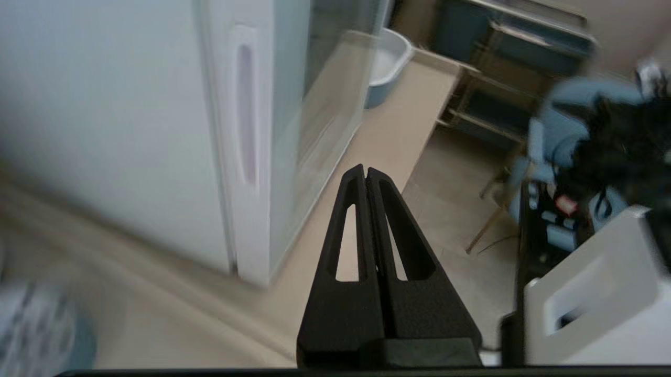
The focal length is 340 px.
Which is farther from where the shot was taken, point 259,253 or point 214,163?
point 259,253

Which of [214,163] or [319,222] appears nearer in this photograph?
[214,163]

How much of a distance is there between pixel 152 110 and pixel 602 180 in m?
0.706

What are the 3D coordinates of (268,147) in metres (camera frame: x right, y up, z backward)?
(-0.050, 0.031, -0.250)

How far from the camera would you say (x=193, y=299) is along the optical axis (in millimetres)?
379

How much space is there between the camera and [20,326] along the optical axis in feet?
1.038

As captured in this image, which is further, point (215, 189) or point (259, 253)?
point (259, 253)

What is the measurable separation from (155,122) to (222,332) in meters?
0.224

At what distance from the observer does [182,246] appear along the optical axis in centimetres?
40.2

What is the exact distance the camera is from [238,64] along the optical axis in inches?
8.10

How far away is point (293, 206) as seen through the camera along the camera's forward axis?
38.5 cm

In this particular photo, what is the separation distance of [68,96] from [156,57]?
0.384ft

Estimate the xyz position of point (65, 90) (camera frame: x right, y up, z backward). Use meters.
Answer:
(-0.221, 0.080, -0.277)

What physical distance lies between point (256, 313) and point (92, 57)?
0.979ft

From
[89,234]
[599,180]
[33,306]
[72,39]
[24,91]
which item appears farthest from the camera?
[599,180]

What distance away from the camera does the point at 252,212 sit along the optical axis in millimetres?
309

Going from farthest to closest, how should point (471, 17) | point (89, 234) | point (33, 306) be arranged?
point (471, 17) > point (89, 234) > point (33, 306)

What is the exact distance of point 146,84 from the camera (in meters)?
0.243

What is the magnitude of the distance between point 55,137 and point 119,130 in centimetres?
10.1

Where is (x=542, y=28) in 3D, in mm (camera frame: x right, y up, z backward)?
(971, 757, -1604)

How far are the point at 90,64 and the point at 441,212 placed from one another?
5.442 ft

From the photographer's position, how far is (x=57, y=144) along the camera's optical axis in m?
0.341

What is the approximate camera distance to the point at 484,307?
56.63 inches
